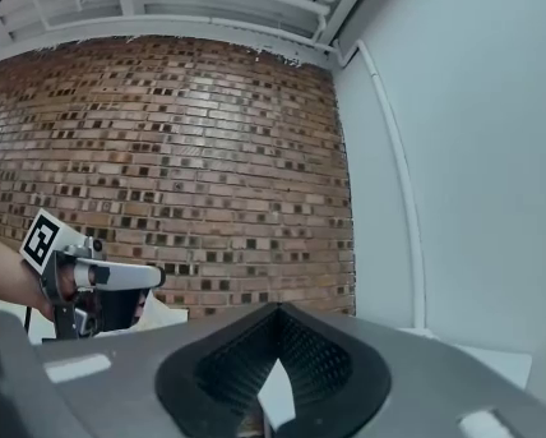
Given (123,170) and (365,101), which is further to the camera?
(365,101)

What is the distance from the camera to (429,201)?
59.1 cm

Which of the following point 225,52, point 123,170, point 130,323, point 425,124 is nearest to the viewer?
point 130,323

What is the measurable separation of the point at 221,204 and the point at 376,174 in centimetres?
77.1

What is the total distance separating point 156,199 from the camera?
78.7 centimetres

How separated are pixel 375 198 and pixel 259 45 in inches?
53.34

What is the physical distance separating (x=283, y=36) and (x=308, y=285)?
1.617 m

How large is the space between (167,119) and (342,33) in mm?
1448

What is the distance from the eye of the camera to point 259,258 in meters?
0.872

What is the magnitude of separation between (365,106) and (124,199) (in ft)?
4.368

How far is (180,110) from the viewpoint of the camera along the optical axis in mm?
879

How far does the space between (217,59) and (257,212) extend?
3.415 feet

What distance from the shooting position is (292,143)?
3.364 feet

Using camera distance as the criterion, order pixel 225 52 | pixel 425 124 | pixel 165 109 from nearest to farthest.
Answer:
1. pixel 425 124
2. pixel 165 109
3. pixel 225 52

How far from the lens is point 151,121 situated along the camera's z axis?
2.712ft

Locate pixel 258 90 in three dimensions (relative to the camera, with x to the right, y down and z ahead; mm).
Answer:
(-96, -784, 1030)

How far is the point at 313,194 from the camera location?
1.005 m

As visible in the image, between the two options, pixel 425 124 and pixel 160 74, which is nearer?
pixel 425 124

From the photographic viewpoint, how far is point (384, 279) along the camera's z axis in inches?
31.00

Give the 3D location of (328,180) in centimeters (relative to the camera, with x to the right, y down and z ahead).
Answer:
(31.5, -21.7, 104.9)

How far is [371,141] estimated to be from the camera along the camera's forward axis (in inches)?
35.30

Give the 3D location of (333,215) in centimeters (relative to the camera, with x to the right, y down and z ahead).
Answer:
(33.2, -2.0, 101.9)

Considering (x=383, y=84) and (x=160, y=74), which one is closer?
(x=383, y=84)
